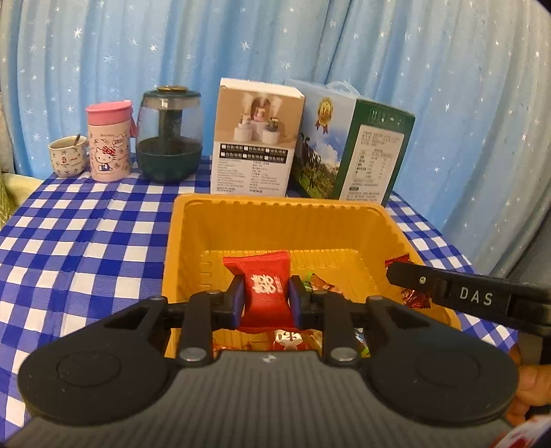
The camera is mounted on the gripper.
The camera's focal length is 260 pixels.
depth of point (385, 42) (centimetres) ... 46.6
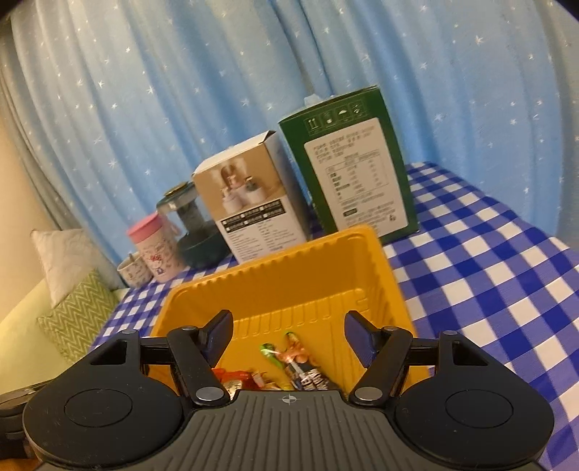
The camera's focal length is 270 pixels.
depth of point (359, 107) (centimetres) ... 26.7
